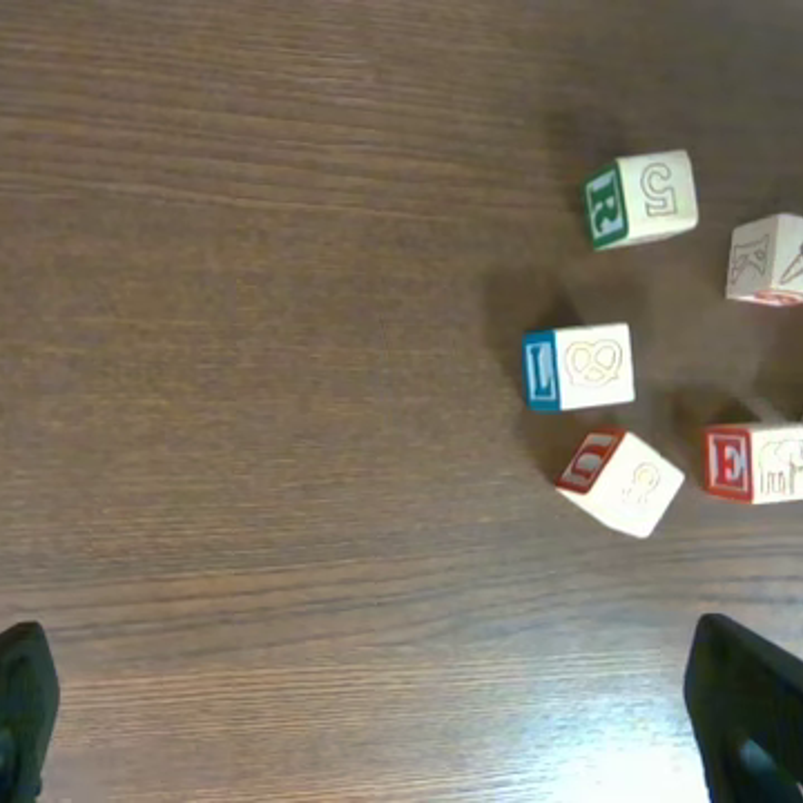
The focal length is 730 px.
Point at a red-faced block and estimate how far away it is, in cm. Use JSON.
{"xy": [728, 438], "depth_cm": 29.8}
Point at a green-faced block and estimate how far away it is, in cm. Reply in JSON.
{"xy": [605, 186], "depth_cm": 28.3}
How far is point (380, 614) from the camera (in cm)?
28.6
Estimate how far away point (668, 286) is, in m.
0.31
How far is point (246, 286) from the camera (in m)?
0.28
